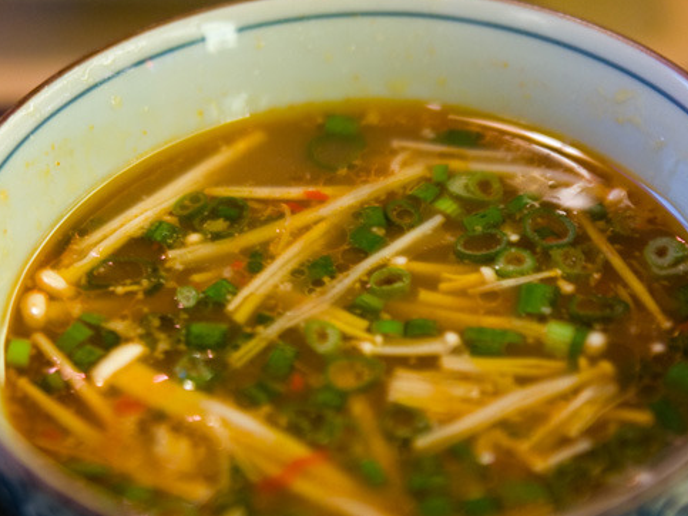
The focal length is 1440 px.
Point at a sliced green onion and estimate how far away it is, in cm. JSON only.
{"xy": [126, 275], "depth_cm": 22.7}
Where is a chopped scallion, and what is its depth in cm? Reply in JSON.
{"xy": [490, 341], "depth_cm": 21.4}
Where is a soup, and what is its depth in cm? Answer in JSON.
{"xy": [363, 334], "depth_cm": 21.6}
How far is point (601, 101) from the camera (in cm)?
23.1
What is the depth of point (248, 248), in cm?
23.3
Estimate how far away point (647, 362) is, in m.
0.210
